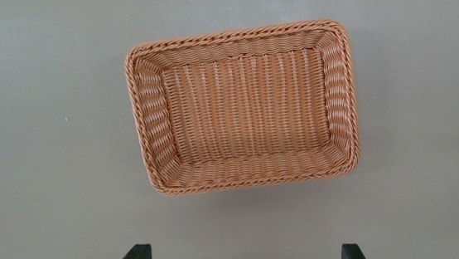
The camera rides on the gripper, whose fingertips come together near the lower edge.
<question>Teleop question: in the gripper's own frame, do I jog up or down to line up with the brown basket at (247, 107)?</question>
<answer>up</answer>
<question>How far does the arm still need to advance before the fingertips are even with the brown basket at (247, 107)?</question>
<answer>0.396 m</answer>
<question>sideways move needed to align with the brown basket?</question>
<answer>left by 0.025 m</answer>
